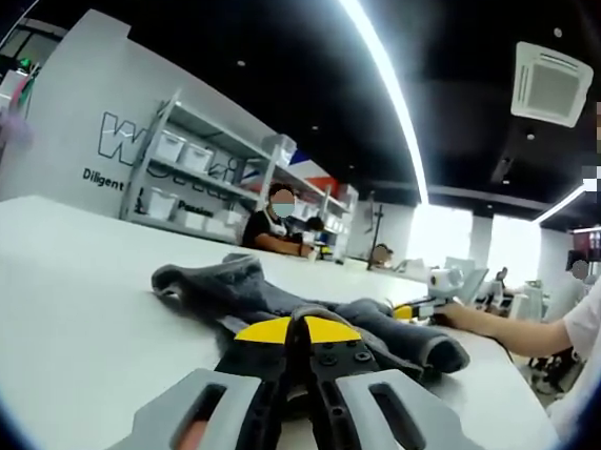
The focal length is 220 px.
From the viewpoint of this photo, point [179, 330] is 17.4 centimetres away.
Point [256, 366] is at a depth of 7.5 centimetres.
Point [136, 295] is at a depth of 20.3 centimetres.
